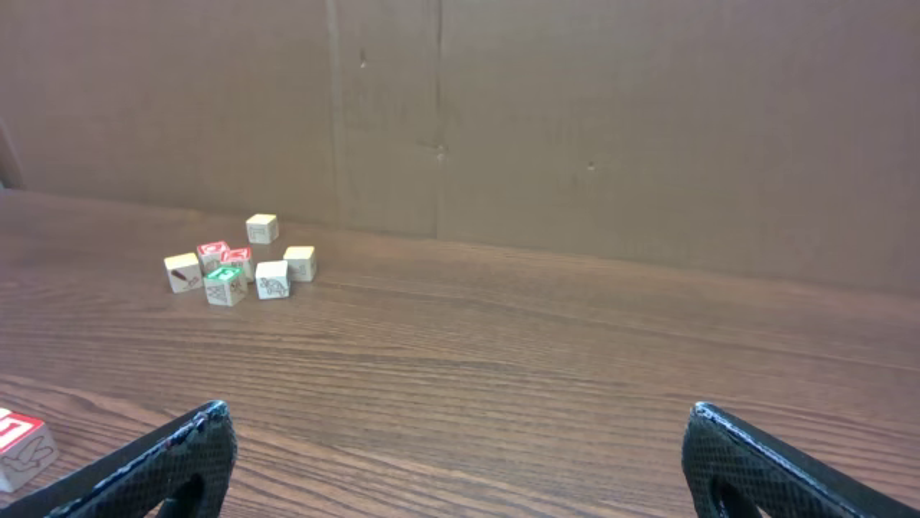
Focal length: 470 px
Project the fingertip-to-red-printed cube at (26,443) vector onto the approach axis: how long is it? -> 13.7 centimetres.
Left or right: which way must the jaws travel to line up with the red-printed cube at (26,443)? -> Left.
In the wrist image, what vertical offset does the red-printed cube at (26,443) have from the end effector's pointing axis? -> Down: 15.1 centimetres.
